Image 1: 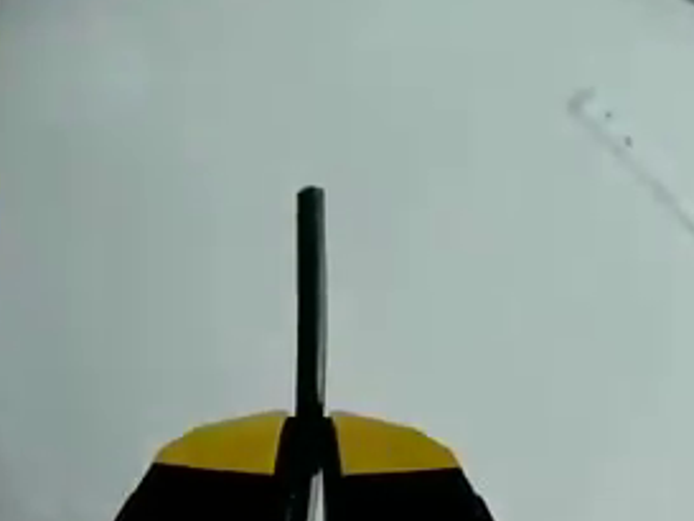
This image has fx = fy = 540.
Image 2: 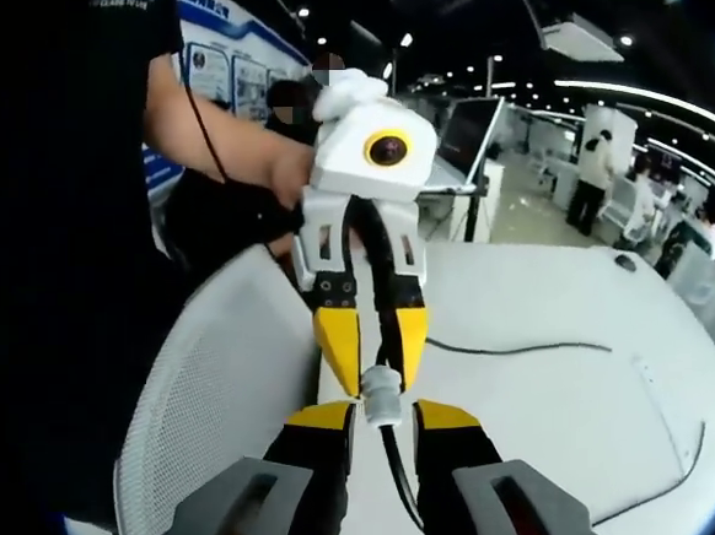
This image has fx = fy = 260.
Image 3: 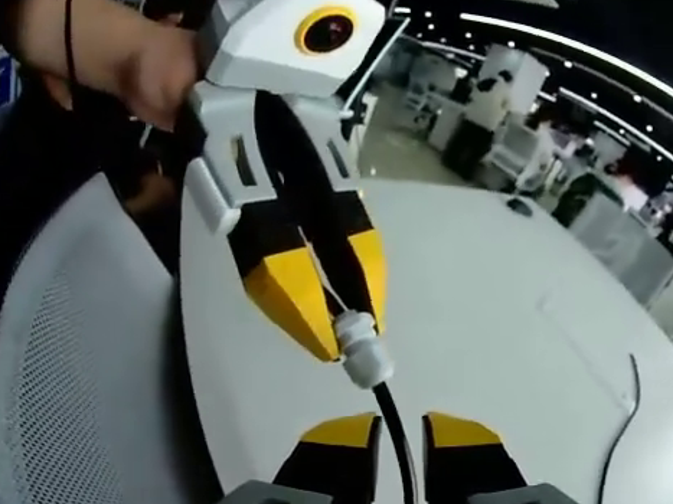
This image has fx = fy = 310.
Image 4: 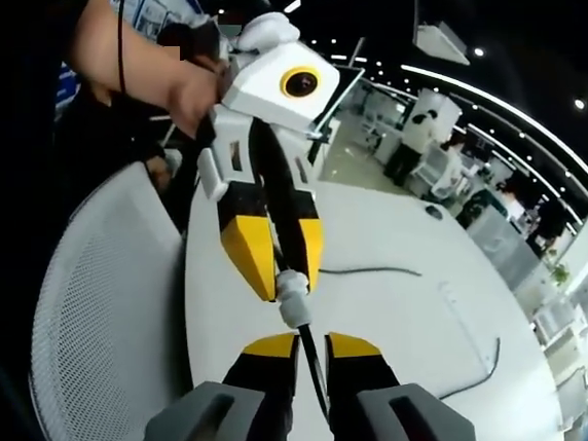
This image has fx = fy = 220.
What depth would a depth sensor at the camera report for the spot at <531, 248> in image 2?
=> 611mm
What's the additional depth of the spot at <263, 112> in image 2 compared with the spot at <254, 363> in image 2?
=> 2214mm
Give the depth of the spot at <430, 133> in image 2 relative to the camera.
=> 137mm
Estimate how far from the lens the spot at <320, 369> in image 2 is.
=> 369mm
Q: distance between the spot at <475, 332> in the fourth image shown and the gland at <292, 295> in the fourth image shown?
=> 588mm
